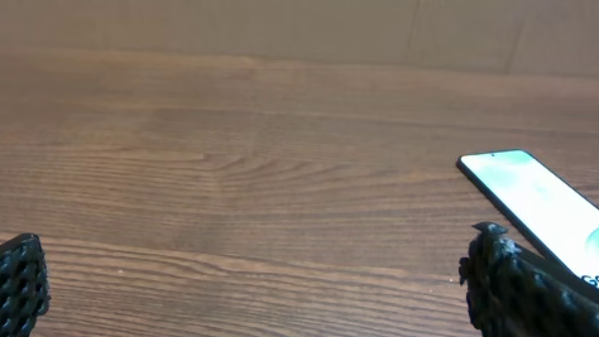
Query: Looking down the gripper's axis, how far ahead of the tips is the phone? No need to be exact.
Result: roughly 17 centimeters
